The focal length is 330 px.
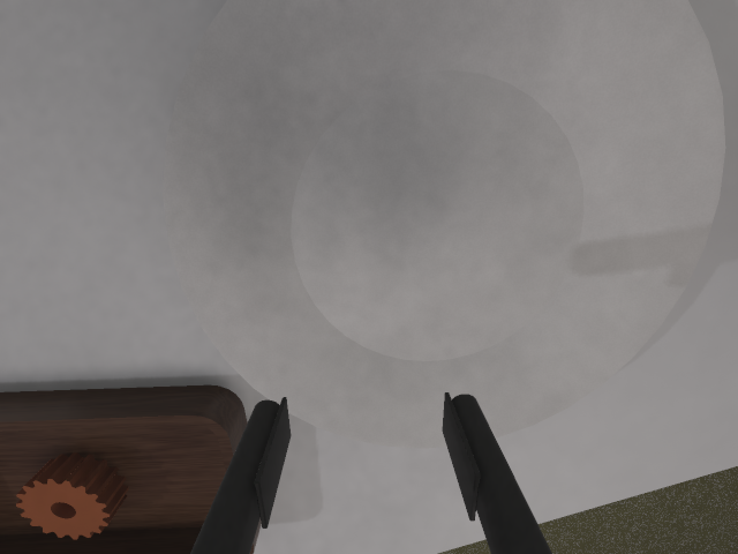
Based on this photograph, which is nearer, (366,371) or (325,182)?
(325,182)

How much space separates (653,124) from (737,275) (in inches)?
4.55

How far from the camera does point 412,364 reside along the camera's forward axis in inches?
7.87

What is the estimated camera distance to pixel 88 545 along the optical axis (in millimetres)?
238

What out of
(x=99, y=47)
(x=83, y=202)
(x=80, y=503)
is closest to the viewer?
(x=99, y=47)

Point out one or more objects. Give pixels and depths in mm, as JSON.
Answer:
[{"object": "tray", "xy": [145, 456], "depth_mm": 222}, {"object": "gear", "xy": [76, 488], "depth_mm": 205}]

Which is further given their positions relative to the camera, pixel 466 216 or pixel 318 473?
pixel 318 473

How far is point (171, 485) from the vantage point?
9.15 inches

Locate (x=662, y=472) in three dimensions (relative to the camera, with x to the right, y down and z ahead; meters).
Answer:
(0.219, 0.146, 0.245)

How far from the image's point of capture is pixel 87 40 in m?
0.143

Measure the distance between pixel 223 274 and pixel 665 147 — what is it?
0.220 meters

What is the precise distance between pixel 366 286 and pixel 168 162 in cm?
11.0

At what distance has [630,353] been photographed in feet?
0.613

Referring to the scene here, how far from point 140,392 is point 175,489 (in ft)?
0.285

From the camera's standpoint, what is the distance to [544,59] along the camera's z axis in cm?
14.3

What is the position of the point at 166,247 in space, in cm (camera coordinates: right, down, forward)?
(-10.8, -1.6, 17.5)

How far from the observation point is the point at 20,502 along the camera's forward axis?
20.9cm

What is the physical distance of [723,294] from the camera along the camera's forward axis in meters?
0.194
